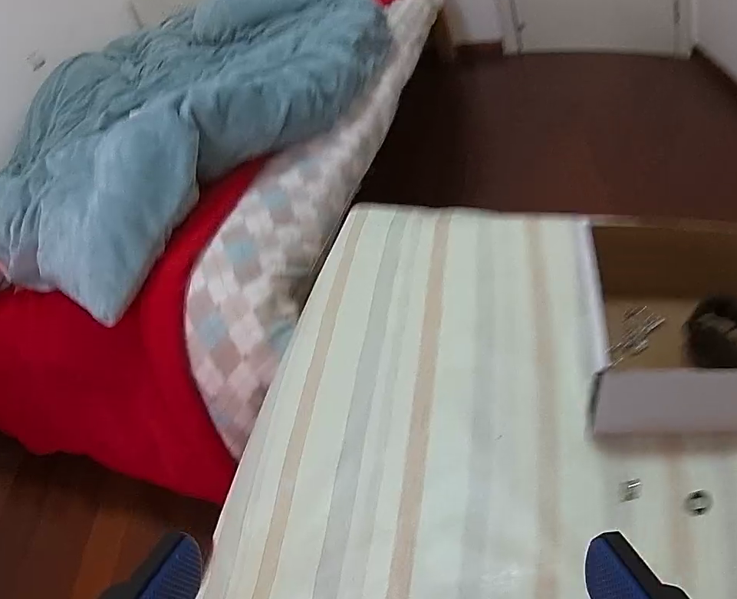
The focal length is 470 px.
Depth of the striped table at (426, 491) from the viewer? around 26.5 cm
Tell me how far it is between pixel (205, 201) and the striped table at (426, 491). around 39.7 cm
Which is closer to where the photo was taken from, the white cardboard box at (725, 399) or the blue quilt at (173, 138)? the white cardboard box
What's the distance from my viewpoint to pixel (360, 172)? around 64.8 cm
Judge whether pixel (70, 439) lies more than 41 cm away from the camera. yes
